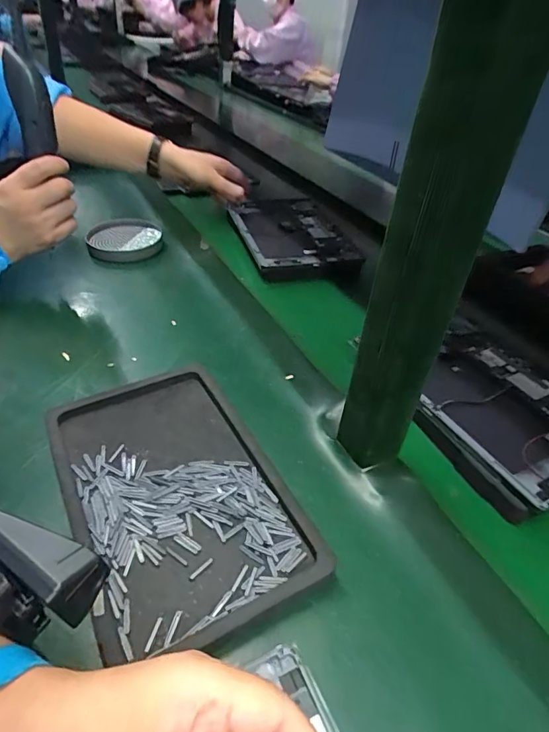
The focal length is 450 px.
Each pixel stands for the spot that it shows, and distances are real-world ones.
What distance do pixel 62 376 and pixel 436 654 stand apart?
1.387ft

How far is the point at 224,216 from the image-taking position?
0.836 metres

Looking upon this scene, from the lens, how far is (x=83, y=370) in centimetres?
49.1

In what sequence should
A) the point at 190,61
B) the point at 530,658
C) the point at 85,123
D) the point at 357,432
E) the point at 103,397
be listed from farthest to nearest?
the point at 190,61 → the point at 85,123 → the point at 103,397 → the point at 357,432 → the point at 530,658

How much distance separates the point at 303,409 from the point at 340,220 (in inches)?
19.25

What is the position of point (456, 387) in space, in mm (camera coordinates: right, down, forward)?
(191, 23, 476)

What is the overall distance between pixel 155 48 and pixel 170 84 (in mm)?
402

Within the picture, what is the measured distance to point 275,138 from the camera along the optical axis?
128.5cm

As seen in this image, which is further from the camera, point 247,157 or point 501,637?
point 247,157

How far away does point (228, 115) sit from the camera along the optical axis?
1.601 meters

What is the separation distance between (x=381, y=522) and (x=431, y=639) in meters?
0.084

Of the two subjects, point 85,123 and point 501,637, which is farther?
point 85,123

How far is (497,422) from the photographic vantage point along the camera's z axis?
438mm

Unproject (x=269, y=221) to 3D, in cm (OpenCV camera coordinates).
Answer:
(-0.9, -24.8, 77.8)

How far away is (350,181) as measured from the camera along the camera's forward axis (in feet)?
3.596

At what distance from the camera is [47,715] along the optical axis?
17.1 cm

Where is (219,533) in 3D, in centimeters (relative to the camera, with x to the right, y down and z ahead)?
(-4.0, 12.4, 33.7)

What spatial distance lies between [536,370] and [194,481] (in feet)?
1.253

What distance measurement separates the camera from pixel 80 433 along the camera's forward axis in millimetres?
397

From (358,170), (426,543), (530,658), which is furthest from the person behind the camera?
(358,170)

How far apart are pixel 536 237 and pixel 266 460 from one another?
0.650 m

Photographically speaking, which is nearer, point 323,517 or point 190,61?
point 323,517

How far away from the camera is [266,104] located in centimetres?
160.1
